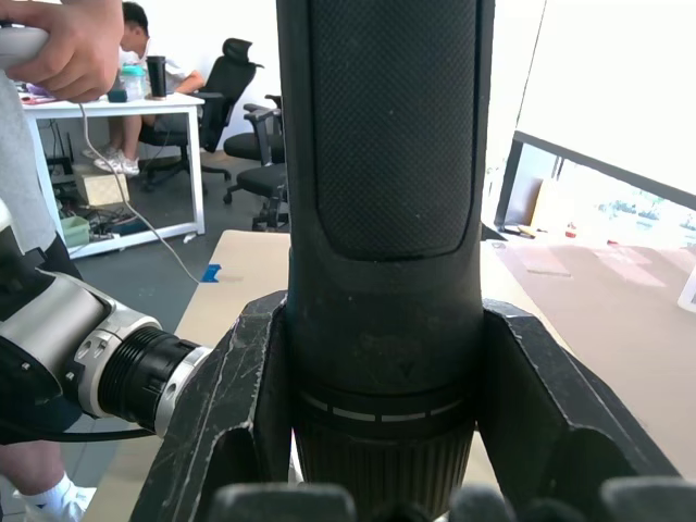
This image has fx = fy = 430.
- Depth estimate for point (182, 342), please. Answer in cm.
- 26.3 centimeters
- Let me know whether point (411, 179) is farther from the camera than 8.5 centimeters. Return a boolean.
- false
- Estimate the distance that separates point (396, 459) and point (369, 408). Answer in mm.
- 12 millimeters
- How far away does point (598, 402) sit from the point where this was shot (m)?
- 0.059 meters
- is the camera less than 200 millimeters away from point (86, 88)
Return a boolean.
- false
